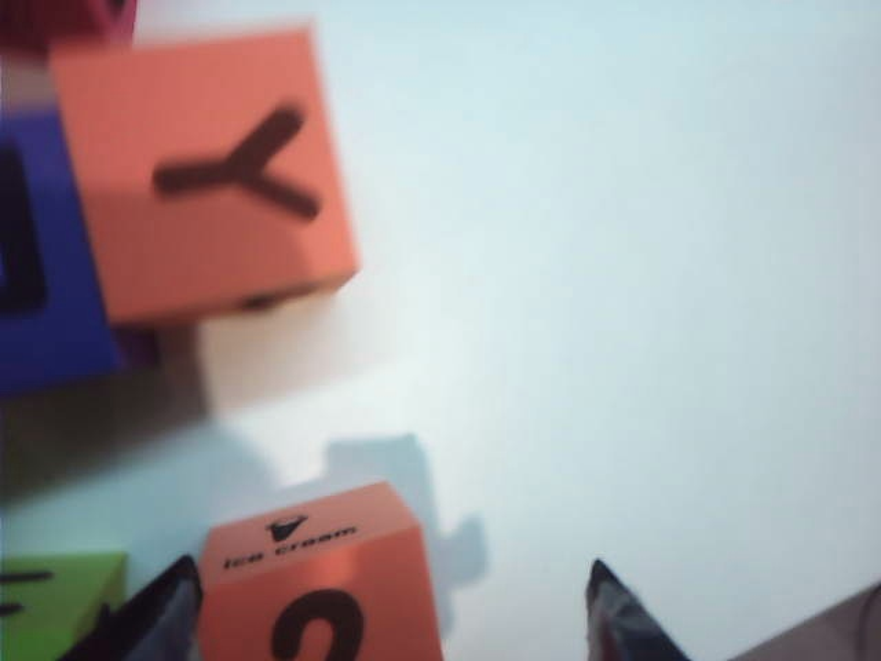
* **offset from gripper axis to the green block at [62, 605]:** left by 7.3 centimetres and down by 3.4 centimetres
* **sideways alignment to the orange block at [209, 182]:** left by 3.7 centimetres
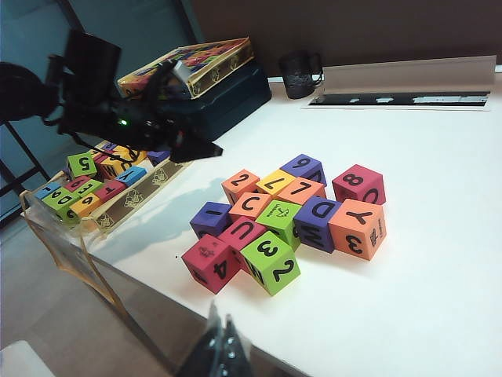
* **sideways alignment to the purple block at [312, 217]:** right by 7.8 centimetres
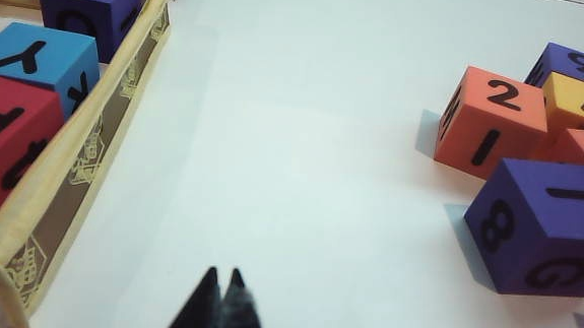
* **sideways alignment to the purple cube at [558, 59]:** right by 22.6 centimetres
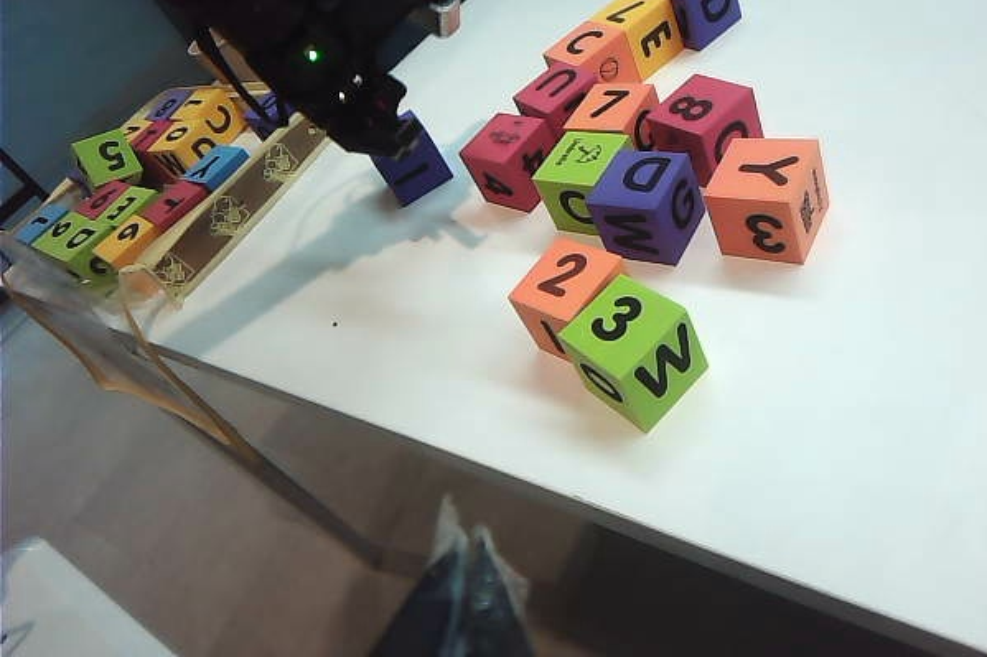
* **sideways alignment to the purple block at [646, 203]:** right by 6.7 centimetres
